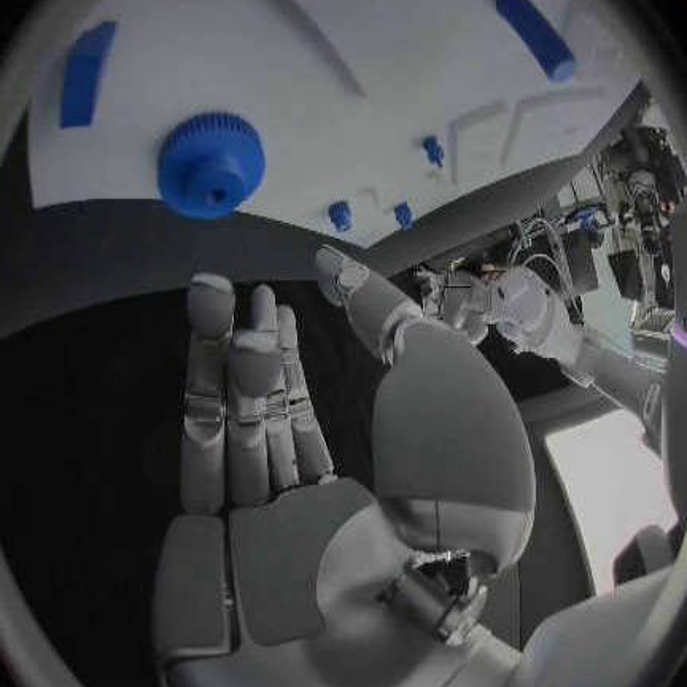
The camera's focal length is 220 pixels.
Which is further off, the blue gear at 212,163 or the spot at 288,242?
spot at 288,242
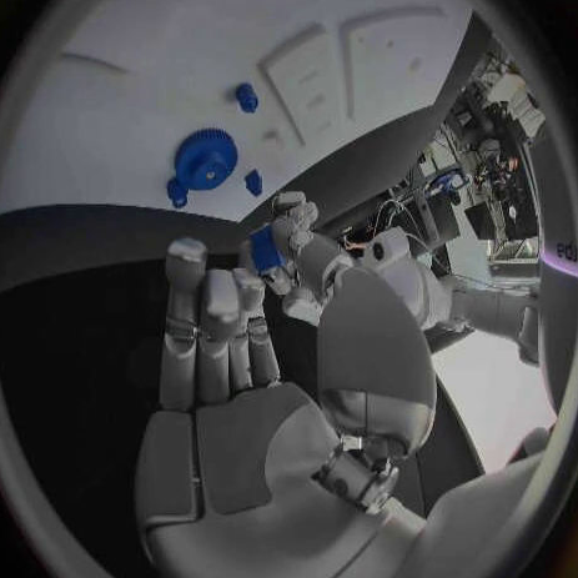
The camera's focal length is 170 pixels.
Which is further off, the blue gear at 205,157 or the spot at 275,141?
spot at 275,141
